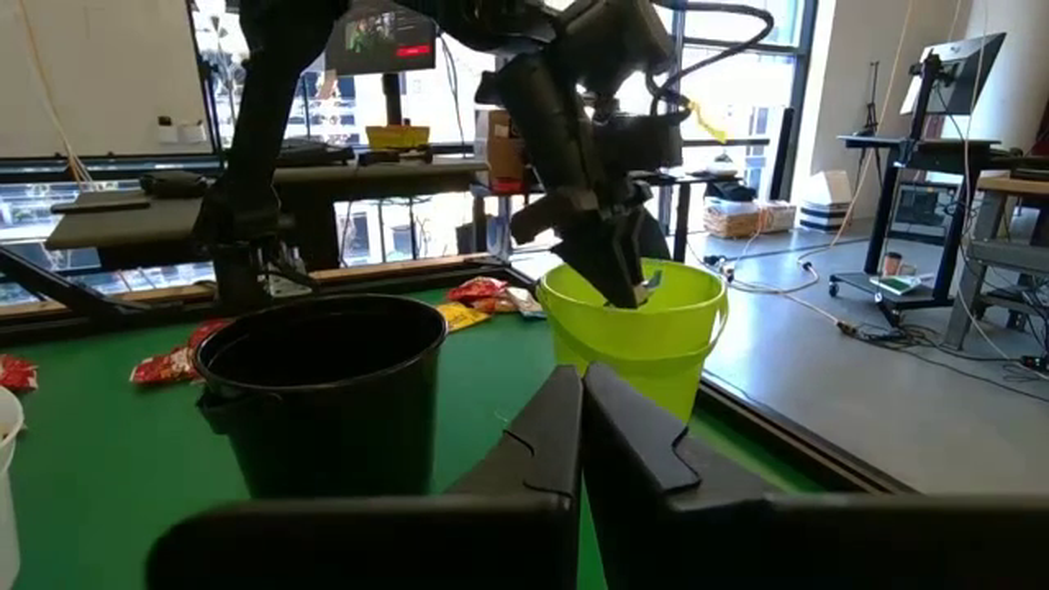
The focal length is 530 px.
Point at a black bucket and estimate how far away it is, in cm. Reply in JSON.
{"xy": [318, 369], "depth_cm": 39.8}
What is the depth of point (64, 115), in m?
2.420
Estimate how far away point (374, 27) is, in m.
1.210
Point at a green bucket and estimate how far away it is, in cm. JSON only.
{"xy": [649, 341], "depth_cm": 36.6}
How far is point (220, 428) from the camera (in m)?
0.291
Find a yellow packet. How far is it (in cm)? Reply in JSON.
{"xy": [464, 317], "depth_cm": 65.6}
